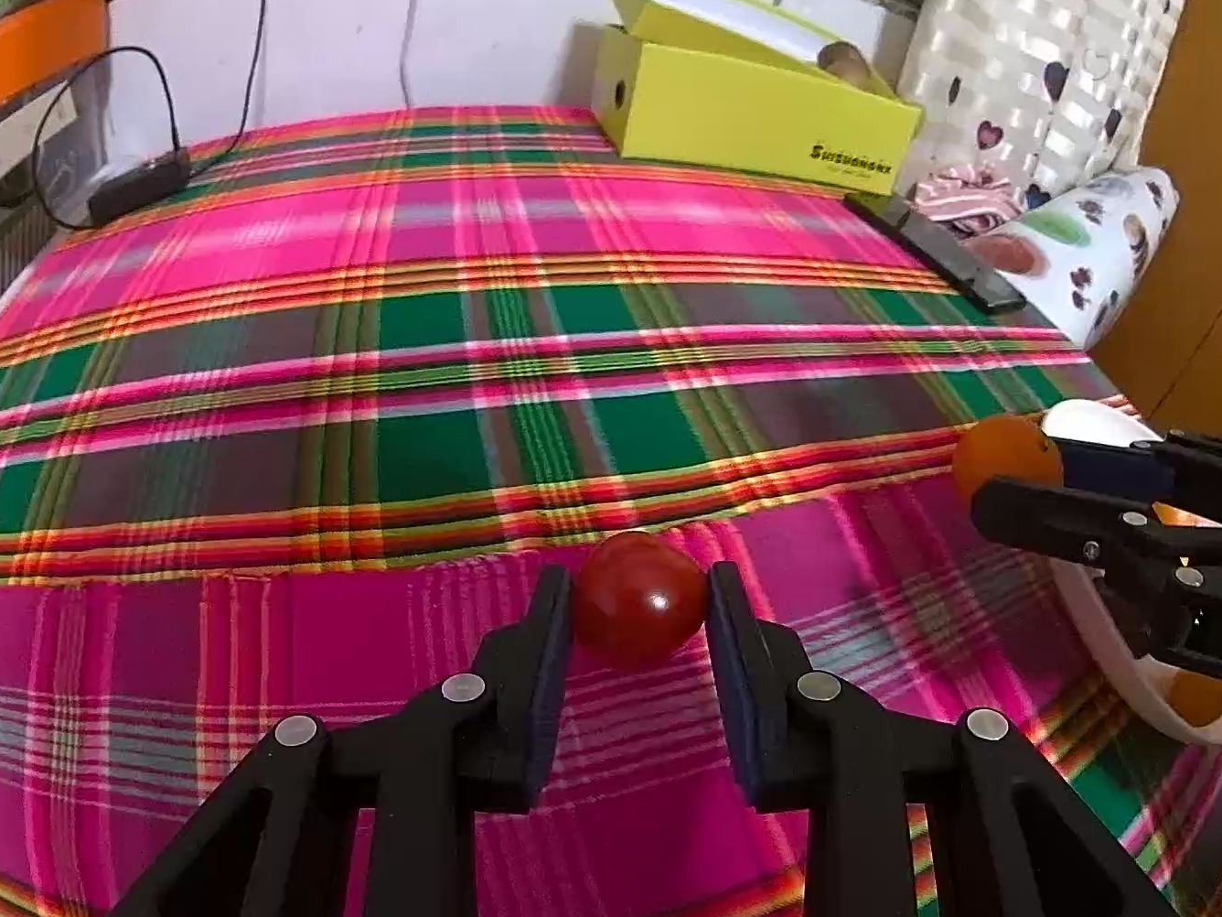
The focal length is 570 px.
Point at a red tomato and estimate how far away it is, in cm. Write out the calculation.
Location: (640, 597)
Edges: (596, 655), (675, 550)
Apparent span = √((675 − 596)² + (655 − 550)²) = 131 px
Physical span ≈ 2.7 cm
Distance = focal length × physical span / apparent span = 570 × 2.7 / 131 = 11.7 cm
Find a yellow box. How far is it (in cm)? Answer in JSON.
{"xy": [681, 85], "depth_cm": 36.1}
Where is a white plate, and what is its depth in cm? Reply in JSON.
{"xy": [1083, 605], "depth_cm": 14.4}
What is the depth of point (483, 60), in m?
0.482
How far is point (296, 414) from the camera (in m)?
0.175
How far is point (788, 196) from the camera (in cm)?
40.0
